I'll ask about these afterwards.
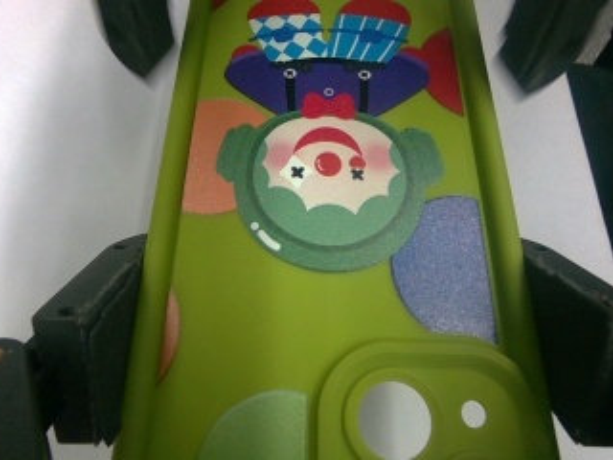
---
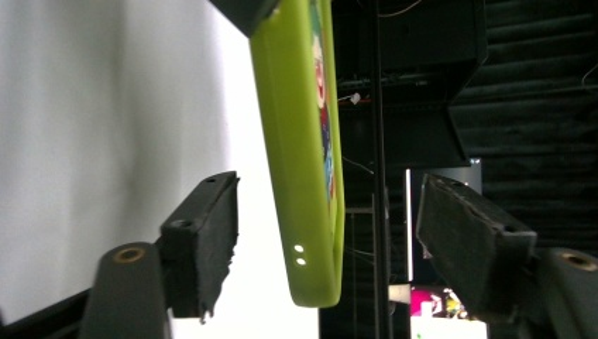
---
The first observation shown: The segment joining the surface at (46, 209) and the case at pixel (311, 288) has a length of 0.123 m.
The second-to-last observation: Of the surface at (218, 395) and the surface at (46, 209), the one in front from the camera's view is the surface at (218, 395).
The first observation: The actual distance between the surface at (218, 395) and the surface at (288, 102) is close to 0.059 m.
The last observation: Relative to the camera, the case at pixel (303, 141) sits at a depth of 0.075 m.
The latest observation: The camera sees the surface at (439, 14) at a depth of 1.058 m.
